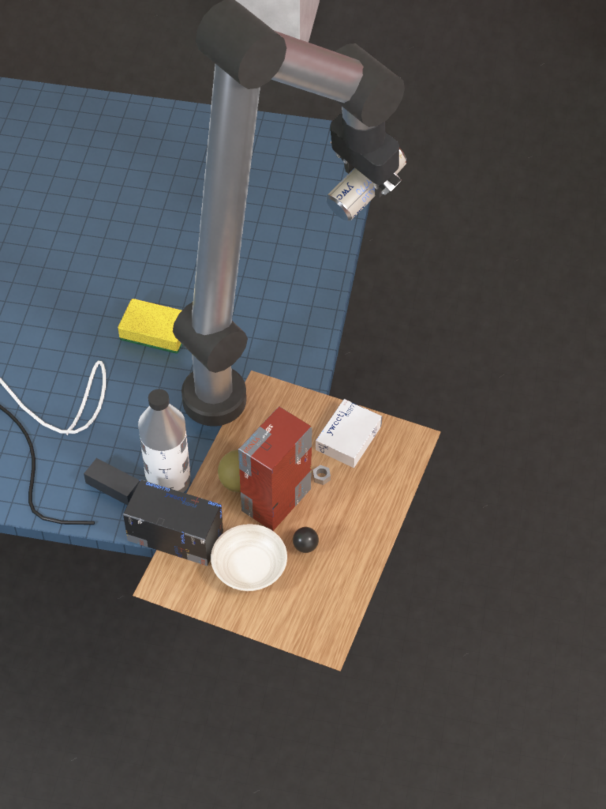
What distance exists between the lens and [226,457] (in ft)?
7.576

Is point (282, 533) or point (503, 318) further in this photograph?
point (503, 318)

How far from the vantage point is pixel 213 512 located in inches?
87.73

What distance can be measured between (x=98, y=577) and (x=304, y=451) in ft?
2.795

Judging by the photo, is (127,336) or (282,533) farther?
(127,336)

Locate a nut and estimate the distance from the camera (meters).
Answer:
[321,470], 2.358 meters

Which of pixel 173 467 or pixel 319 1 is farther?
pixel 319 1

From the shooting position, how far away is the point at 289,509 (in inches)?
90.91

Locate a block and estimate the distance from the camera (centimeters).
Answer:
[110,481], 232.0 centimeters

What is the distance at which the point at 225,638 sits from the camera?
286.1 centimetres

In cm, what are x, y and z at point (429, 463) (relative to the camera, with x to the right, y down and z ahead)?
(26.1, 12.1, 310.0)

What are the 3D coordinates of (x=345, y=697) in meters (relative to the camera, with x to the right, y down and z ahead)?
(0.078, 0.543, 2.792)

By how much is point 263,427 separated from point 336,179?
706 millimetres

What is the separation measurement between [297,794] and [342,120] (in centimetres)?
121.3

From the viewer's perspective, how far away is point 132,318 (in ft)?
8.212

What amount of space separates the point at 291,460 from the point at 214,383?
0.222 m

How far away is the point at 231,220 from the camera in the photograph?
209.4 centimetres

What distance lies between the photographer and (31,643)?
285.3 centimetres

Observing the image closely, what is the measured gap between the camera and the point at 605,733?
2.753 m
